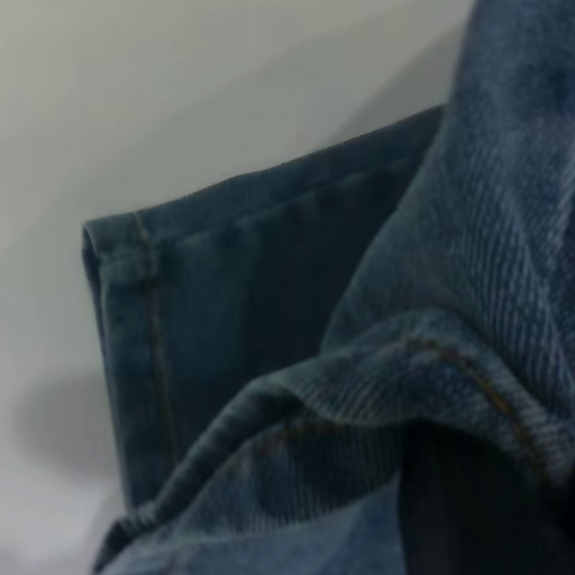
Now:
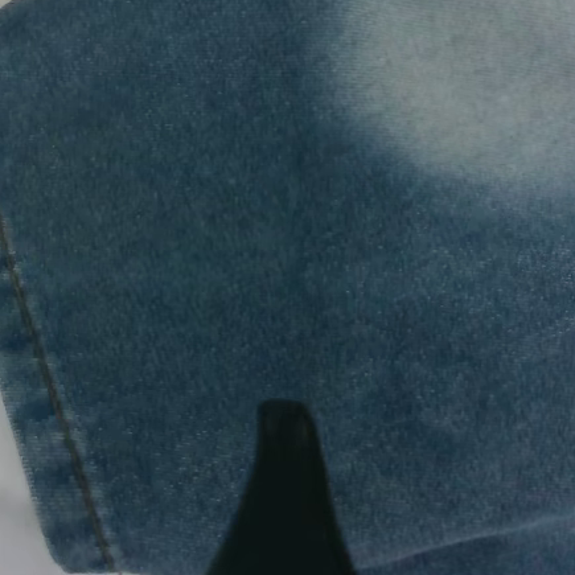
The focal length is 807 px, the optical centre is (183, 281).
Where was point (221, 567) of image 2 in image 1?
on the gripper
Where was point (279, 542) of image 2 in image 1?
on the gripper
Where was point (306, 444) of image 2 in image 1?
on the gripper
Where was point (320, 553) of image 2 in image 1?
on the gripper
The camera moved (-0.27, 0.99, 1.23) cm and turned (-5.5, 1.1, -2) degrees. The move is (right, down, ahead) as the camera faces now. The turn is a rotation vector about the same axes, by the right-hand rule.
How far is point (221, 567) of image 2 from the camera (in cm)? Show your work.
Match in image 1: it moves with the camera, so can't triangulate
Estimated depth ≈ 8.4 cm
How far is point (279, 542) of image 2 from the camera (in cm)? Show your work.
Match in image 1: it moves with the camera, so can't triangulate
Estimated depth ≈ 8.8 cm
